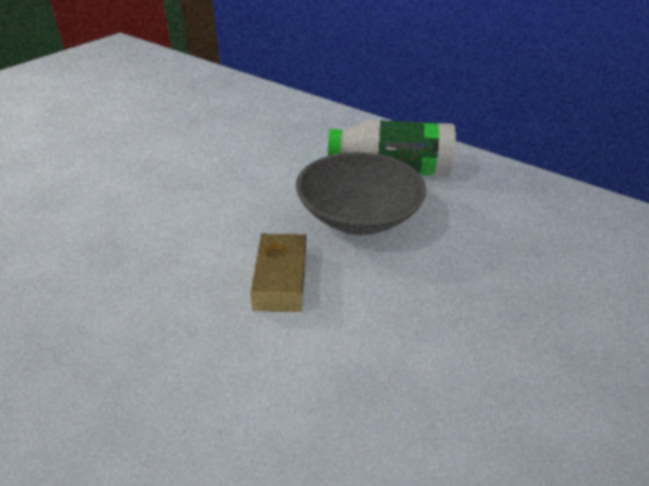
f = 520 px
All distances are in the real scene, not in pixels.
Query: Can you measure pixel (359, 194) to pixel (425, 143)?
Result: 0.081 meters
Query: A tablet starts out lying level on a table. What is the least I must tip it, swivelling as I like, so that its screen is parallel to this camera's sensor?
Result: 51 degrees
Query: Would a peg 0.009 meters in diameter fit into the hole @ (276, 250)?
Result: yes
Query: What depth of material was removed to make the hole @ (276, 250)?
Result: 0.005 meters
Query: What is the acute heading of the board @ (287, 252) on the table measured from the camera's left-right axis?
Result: 89 degrees
